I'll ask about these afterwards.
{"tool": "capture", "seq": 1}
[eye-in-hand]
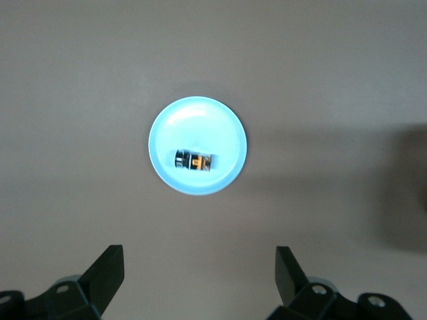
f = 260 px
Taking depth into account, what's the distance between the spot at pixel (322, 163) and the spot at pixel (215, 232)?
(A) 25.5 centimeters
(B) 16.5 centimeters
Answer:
(A) 25.5 centimeters
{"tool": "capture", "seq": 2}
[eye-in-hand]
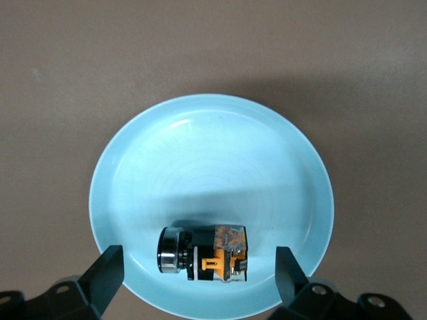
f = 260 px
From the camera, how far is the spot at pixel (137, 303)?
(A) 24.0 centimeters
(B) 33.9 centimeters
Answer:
(A) 24.0 centimeters
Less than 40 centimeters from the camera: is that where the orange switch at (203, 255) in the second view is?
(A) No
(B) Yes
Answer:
(B) Yes
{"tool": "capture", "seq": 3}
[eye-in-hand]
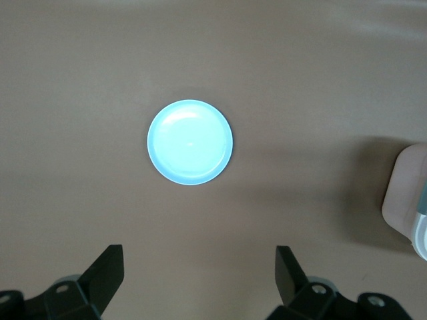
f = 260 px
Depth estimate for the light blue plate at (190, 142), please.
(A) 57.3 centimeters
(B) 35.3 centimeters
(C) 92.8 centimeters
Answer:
(A) 57.3 centimeters
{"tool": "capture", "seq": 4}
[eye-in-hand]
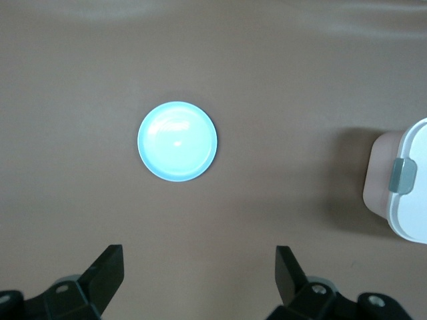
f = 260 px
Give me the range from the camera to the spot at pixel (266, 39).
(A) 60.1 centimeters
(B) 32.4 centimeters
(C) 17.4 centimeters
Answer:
(A) 60.1 centimeters
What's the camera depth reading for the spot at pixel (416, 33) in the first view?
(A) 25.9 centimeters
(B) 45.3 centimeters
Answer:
(B) 45.3 centimeters
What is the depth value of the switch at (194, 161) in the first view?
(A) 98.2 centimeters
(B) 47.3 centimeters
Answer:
(B) 47.3 centimeters
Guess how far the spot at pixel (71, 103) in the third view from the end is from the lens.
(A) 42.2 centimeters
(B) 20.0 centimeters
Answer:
(B) 20.0 centimeters
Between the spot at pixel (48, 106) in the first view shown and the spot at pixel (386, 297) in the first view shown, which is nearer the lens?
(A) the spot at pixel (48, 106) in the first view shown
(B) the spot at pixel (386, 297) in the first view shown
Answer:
(B) the spot at pixel (386, 297) in the first view shown
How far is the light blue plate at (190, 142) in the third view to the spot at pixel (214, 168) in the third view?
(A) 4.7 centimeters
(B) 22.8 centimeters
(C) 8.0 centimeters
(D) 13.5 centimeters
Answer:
(C) 8.0 centimeters
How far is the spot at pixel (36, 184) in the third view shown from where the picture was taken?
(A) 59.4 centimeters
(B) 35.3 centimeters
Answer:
(A) 59.4 centimeters
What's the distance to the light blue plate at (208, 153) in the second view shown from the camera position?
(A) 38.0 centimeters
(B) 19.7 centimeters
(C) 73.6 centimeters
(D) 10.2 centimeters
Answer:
(B) 19.7 centimeters
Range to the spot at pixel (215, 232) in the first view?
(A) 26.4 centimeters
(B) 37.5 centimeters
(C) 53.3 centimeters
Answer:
(C) 53.3 centimeters
